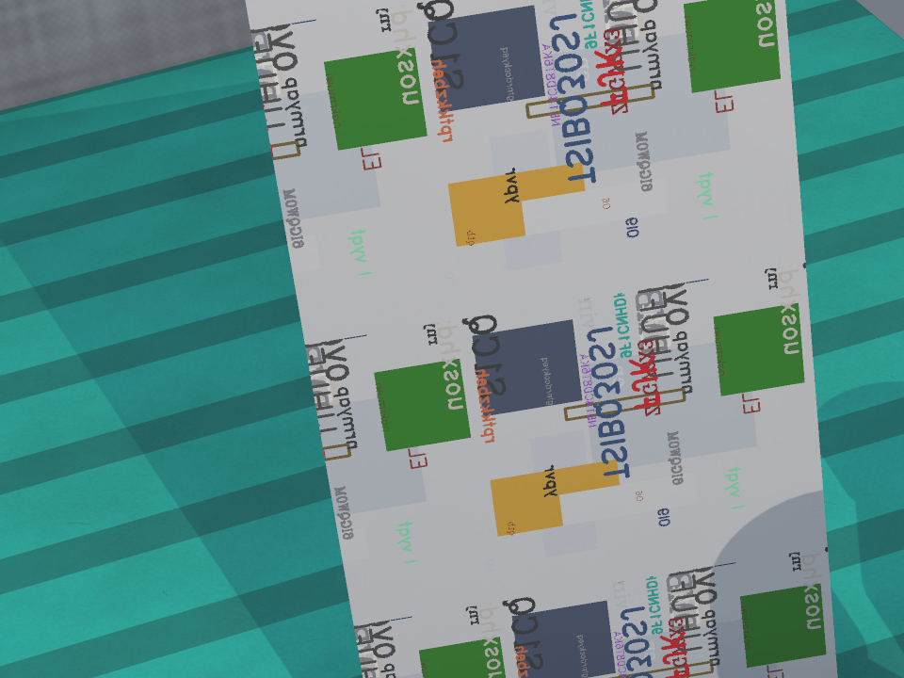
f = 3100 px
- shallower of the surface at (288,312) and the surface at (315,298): the surface at (315,298)
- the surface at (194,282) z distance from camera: 82 centimetres
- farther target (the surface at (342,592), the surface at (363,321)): the surface at (342,592)
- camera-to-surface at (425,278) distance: 56 centimetres
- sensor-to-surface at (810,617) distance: 60 centimetres
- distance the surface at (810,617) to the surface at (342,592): 13 centimetres
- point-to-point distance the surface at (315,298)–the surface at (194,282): 27 centimetres
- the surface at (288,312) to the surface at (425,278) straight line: 24 centimetres
